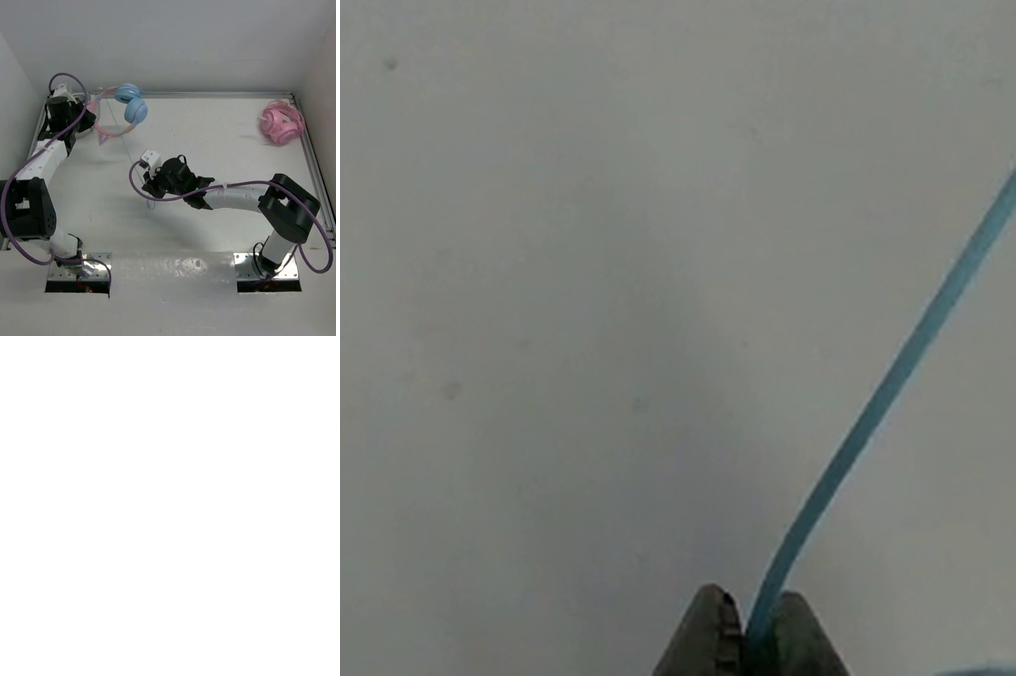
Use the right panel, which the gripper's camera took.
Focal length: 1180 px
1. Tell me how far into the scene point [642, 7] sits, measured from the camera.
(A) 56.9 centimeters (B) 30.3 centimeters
B
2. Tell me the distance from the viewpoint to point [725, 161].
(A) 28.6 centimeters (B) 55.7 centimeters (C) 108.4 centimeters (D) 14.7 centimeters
A
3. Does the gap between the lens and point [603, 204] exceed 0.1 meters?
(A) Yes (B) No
A
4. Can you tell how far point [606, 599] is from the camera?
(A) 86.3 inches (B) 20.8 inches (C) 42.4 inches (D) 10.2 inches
D
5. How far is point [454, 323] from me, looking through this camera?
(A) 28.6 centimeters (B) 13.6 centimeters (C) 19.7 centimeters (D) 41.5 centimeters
A
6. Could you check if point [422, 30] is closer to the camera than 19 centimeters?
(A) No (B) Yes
A
